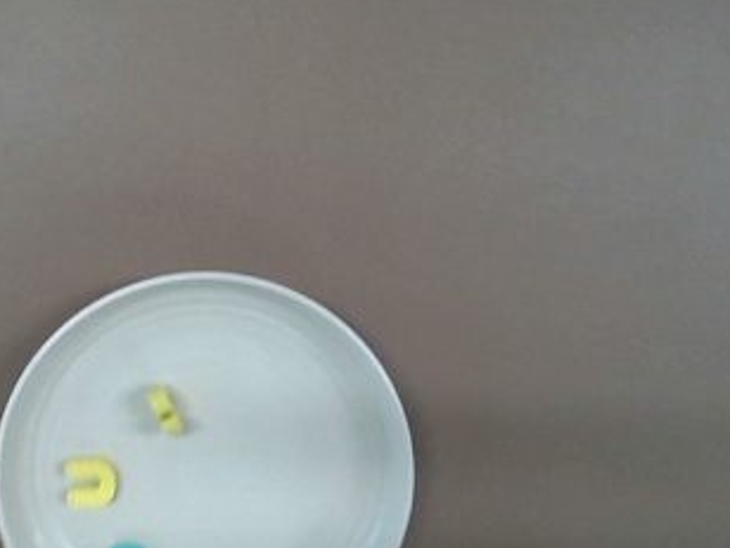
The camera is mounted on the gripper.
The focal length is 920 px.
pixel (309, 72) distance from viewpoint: 17.4 inches.
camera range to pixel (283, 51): 17.2 inches.
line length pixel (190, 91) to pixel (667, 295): 10.0 inches.
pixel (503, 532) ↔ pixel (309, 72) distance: 9.8 inches.
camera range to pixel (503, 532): 18.8 inches.
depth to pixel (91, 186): 16.7 inches.
